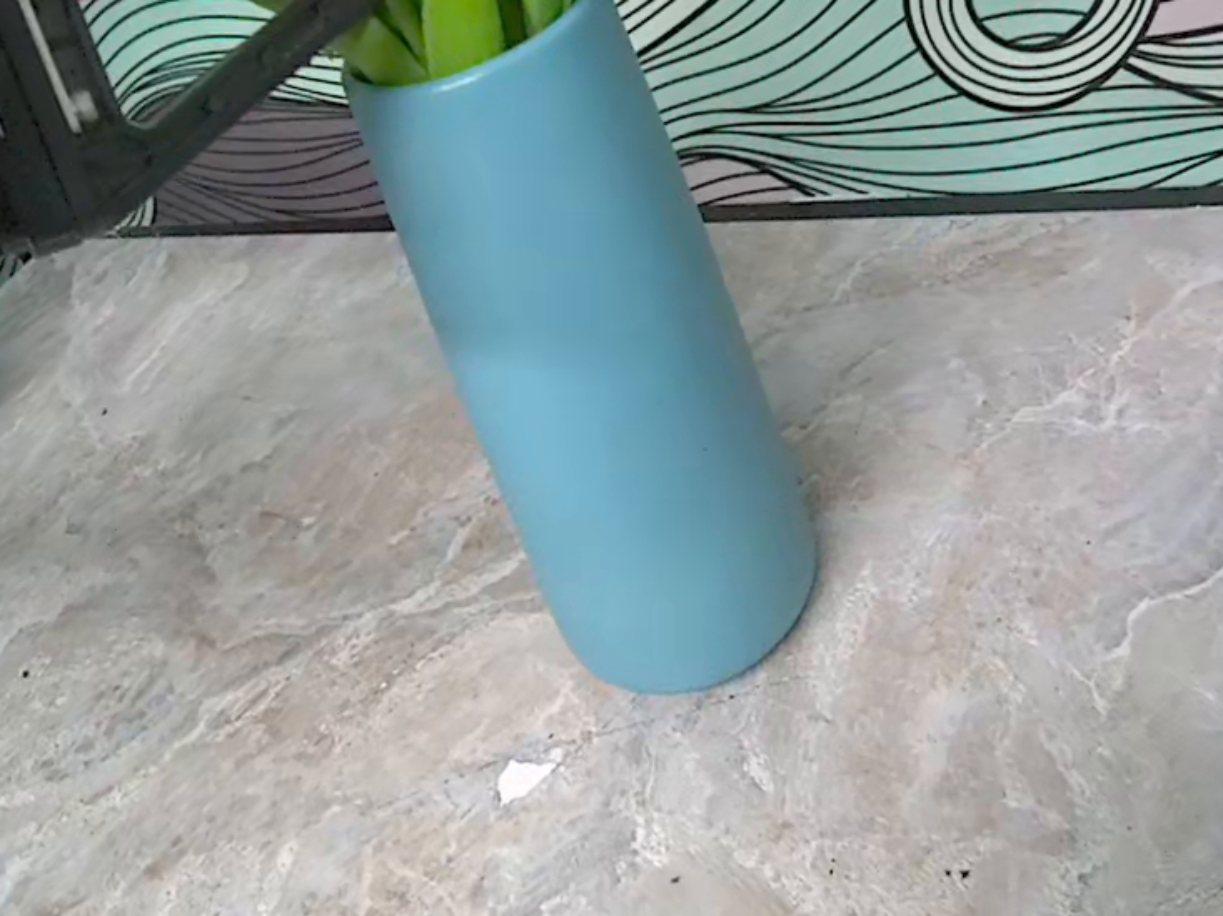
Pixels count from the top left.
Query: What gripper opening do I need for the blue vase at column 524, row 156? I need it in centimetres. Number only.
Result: 8.3
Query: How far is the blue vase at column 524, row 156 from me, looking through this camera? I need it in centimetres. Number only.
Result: 27.3
